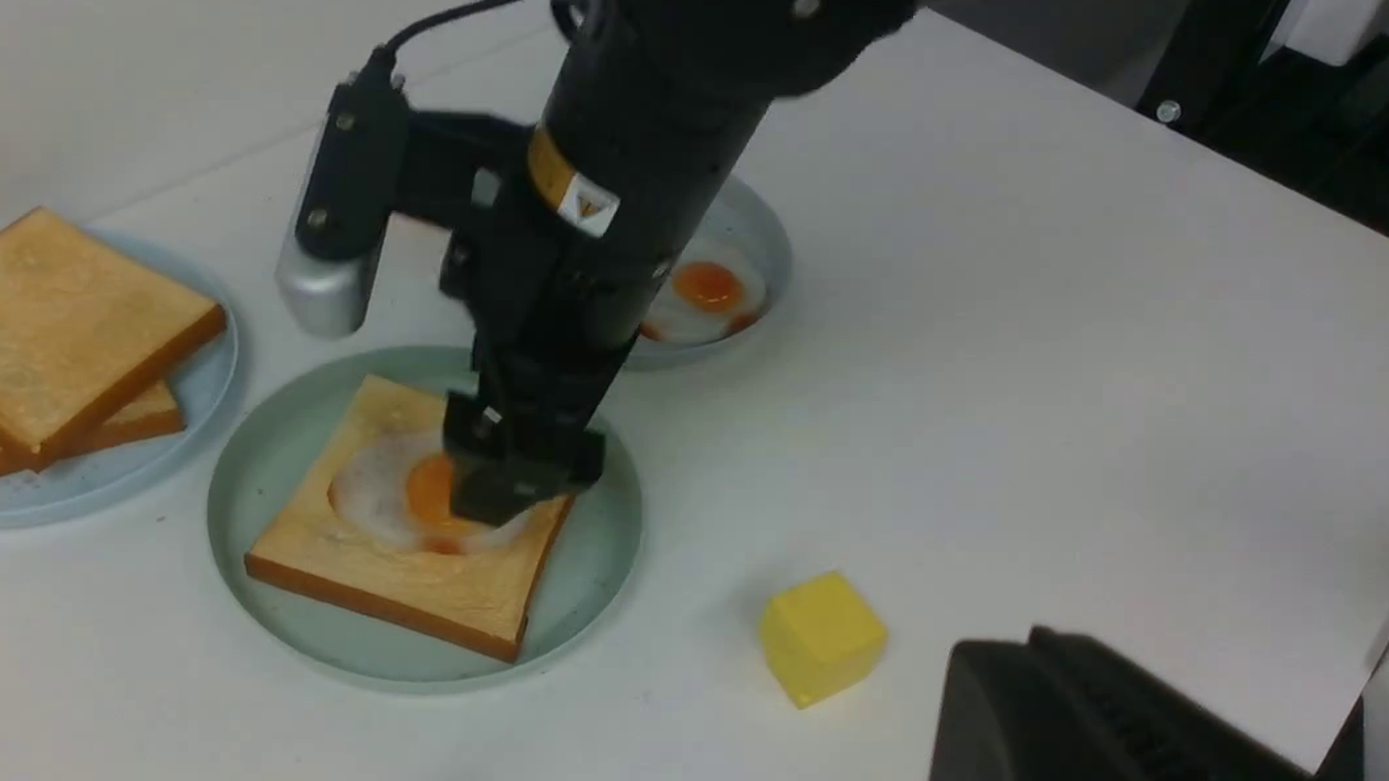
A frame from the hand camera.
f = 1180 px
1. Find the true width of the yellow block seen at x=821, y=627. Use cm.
4.6 centimeters
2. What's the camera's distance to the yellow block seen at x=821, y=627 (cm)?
46.4 centimeters
